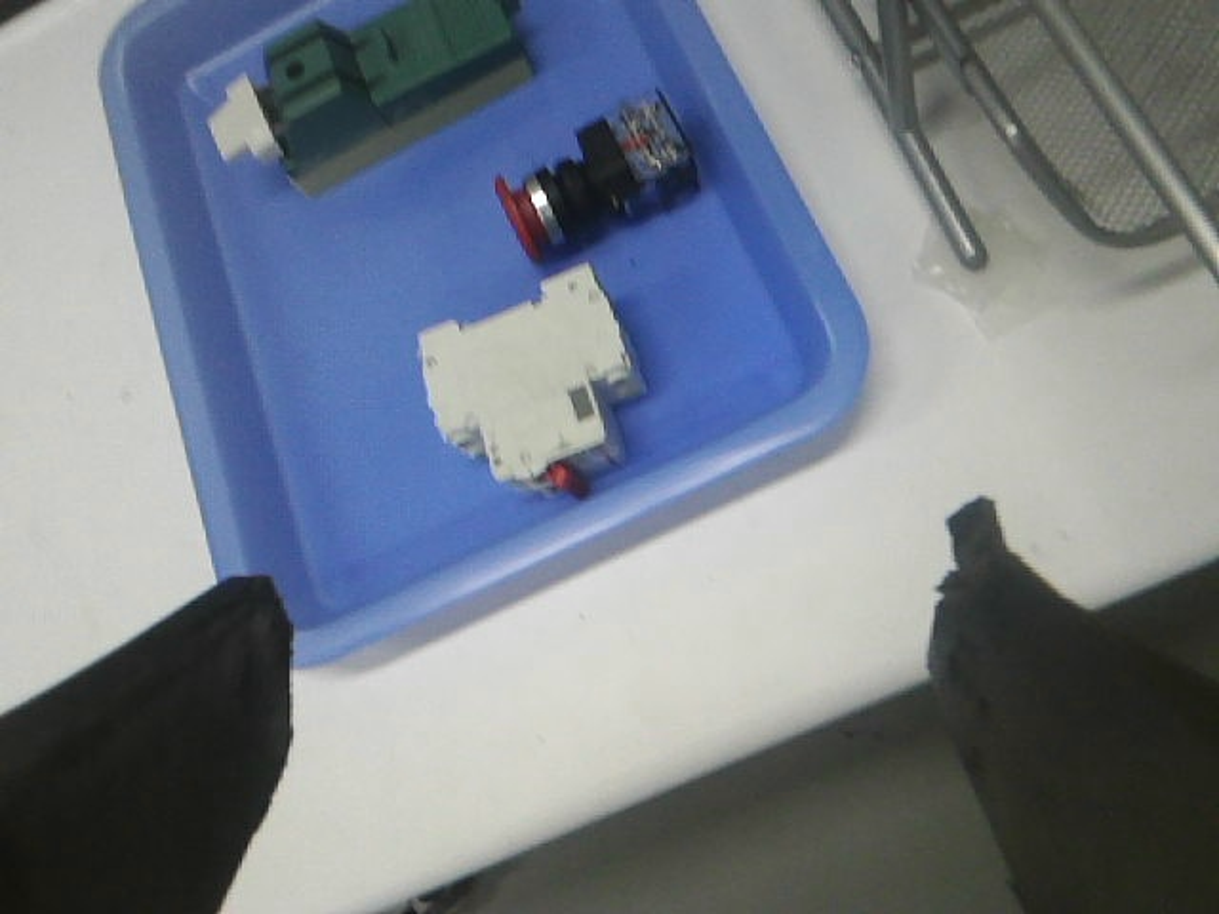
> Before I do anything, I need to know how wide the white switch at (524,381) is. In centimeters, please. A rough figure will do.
Approx. 8 centimeters
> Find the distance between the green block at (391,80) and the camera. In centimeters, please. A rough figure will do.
Approx. 38 centimeters
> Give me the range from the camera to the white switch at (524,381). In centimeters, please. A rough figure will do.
Approx. 33 centimeters
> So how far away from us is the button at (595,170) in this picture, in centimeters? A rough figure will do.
Approx. 36 centimeters
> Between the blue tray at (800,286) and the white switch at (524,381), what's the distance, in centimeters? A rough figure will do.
Approx. 10 centimeters
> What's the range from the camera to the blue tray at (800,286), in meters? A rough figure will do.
Approx. 0.33 meters
